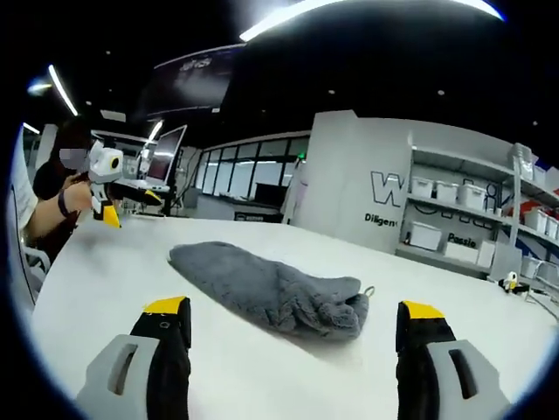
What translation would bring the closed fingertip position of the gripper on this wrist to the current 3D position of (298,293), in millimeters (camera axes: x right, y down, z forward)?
(-2, 39, 91)

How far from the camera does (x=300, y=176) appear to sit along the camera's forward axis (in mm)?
2799

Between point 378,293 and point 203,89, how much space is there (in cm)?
87.7

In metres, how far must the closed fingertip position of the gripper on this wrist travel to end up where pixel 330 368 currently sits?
0.111

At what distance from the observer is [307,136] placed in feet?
12.438

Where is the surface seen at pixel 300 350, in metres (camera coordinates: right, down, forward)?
(0.010, 0.152, 0.174)

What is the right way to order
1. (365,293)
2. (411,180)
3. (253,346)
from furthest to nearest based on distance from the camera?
(411,180)
(365,293)
(253,346)

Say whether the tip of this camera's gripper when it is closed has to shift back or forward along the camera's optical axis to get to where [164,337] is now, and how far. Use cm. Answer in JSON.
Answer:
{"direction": "back", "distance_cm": 7.3}

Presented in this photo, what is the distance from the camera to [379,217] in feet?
7.956

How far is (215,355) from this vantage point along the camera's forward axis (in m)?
0.137

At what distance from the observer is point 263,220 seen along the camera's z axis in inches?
107.21

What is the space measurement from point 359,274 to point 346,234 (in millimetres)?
2290

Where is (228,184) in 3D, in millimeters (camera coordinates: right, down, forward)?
(-1928, -1058, 5413)

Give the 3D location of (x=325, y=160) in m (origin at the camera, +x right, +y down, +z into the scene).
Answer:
(0.547, -0.919, 2.806)

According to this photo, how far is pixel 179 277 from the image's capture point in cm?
26.8

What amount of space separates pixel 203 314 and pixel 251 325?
64mm

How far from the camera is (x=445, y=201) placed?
1.512 metres

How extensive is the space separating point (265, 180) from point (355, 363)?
4.545 meters

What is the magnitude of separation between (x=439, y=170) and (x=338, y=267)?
2.446 m

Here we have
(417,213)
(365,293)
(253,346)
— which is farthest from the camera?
(417,213)

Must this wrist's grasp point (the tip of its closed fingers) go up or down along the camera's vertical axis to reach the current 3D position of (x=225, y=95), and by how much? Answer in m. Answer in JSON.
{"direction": "up", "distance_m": 0.489}

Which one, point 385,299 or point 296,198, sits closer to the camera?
point 385,299

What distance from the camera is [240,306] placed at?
0.734 feet

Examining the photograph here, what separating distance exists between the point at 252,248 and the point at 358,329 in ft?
1.370

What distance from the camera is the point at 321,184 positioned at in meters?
2.823

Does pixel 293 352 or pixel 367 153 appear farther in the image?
pixel 367 153

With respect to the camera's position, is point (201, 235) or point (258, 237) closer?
point (201, 235)
